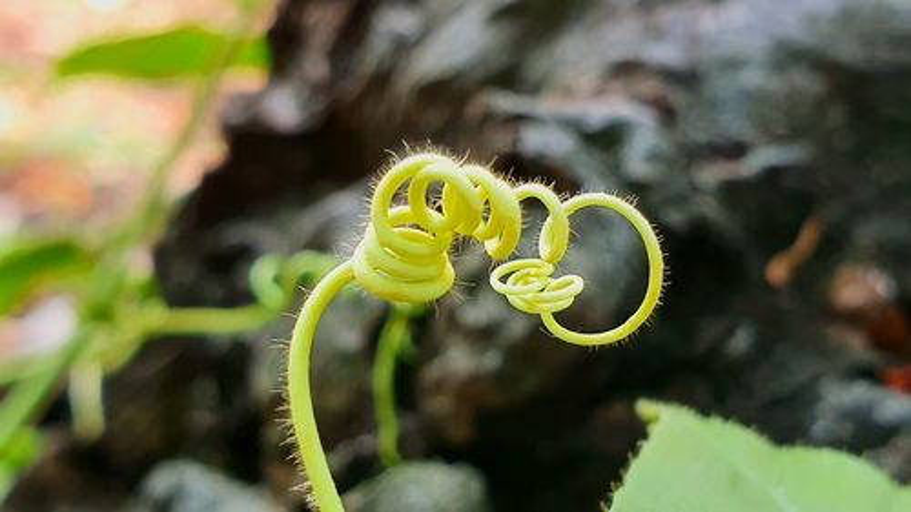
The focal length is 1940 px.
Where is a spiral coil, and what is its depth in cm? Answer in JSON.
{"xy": [491, 223], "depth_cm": 16.8}
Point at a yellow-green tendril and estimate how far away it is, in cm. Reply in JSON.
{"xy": [387, 379], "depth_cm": 23.7}
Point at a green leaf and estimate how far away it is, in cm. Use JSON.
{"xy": [159, 55], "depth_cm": 32.7}
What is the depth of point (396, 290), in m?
0.17
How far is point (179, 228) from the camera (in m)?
0.31
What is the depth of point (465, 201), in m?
0.17
